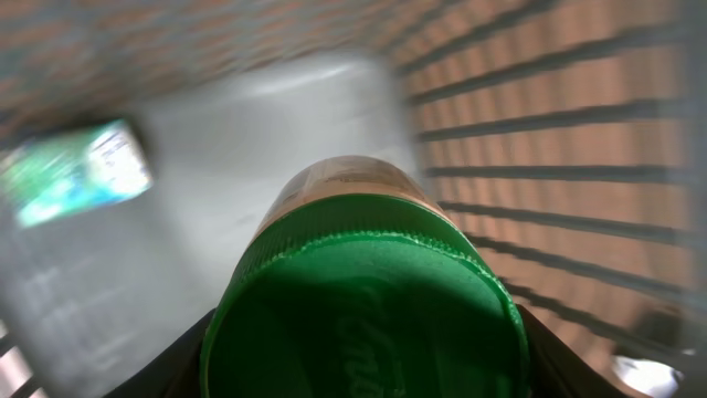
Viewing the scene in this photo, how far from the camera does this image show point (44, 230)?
262 millimetres

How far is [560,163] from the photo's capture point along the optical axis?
0.231 meters

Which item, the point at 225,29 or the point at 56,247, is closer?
the point at 225,29

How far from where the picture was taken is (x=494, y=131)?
269 mm

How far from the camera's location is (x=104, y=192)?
0.816ft

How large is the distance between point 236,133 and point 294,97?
59 mm

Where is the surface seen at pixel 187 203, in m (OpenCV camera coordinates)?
(-0.137, 0.003, 0.294)

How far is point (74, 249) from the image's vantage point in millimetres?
270

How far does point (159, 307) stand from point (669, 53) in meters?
0.368

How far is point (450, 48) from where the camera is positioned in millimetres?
272

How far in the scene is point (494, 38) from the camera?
9.26 inches

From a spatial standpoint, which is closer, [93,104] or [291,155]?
[93,104]

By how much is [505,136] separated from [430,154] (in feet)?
0.308

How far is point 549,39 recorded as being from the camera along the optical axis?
204 millimetres

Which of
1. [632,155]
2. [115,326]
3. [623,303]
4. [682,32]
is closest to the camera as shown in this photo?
[682,32]

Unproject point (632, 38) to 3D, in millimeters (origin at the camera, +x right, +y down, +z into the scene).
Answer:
(134, -78, 171)

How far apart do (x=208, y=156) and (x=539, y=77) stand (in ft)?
0.820

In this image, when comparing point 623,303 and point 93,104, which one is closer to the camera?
point 623,303

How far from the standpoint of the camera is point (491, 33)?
23.6cm

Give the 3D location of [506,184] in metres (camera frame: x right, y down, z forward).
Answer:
(0.119, -0.012, 0.280)

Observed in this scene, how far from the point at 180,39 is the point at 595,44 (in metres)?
0.237

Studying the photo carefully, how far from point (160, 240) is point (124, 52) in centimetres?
14.5

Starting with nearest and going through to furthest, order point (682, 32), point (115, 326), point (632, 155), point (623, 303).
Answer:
point (682, 32) → point (632, 155) → point (623, 303) → point (115, 326)
